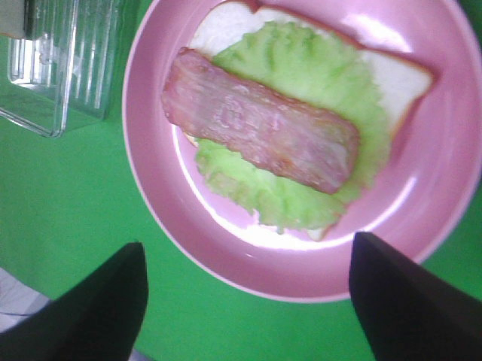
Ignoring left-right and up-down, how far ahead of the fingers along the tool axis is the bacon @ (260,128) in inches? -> 4.1
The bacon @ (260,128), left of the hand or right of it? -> right
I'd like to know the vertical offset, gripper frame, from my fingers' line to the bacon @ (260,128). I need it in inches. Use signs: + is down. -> -0.7
